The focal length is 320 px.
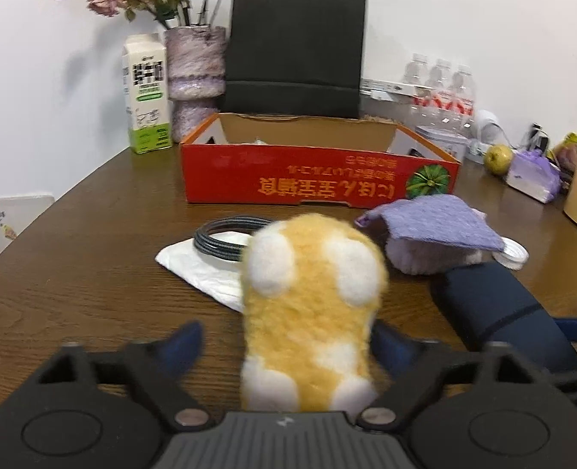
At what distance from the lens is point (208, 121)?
45.0 cm

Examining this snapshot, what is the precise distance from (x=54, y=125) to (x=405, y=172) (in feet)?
2.875

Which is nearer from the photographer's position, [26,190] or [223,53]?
[223,53]

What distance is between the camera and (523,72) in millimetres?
611

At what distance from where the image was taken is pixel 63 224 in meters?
0.316

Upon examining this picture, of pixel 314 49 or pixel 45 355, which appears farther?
pixel 314 49

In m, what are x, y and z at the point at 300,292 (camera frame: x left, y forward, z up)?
(-0.004, 0.099, -0.018)

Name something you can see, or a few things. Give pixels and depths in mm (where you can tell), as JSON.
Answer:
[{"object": "white napkin", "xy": [198, 268], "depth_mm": 240}, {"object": "milk carton", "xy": [147, 93], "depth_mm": 514}, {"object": "coiled black cable", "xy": [224, 238]}, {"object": "open red cardboard box", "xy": [318, 174], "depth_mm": 350}]

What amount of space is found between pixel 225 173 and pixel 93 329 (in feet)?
0.713

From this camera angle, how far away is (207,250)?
0.247 m

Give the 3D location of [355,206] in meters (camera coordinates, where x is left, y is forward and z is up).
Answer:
(-0.080, 0.373, 0.033)

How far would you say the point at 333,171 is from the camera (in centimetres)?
34.8

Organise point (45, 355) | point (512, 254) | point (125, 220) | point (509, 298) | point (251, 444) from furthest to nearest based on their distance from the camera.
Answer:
point (125, 220)
point (512, 254)
point (509, 298)
point (45, 355)
point (251, 444)

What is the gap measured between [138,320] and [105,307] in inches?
1.33

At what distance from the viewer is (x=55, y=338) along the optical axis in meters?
0.176

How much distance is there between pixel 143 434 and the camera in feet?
0.160

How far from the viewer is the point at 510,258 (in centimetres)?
27.4

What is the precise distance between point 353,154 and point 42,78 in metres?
0.858
